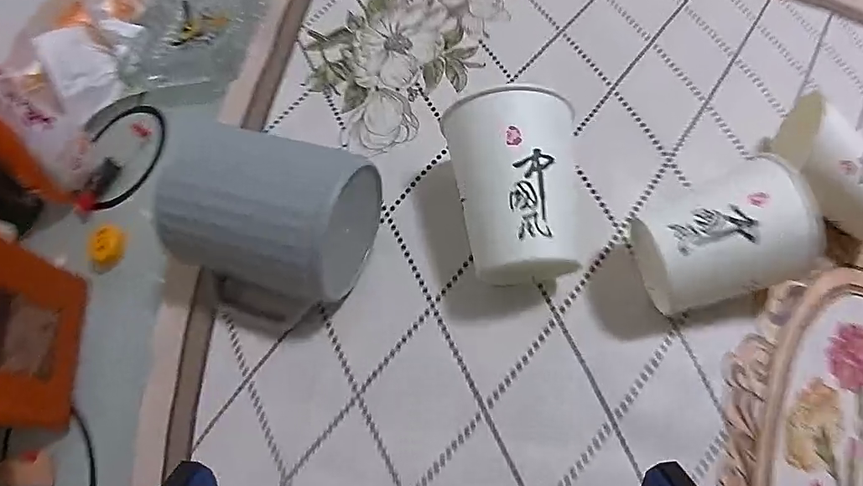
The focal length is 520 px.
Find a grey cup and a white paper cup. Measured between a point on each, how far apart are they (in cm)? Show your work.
Grey cup: at (275, 213), depth ≈ 22.6 cm
White paper cup: at (507, 138), depth ≈ 23.2 cm
Difference in the image plane ≈ 11.4 cm
Depth difference = 23.2 - 22.6 = 0.6 cm
Total distance = sqrt(difference in the image plane^2 + depth difference^2) = sqrt(11.4^2 + 0.6^2) = 11.4 cm
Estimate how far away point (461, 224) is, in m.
0.29
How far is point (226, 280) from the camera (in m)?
0.30
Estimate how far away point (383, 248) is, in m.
0.30
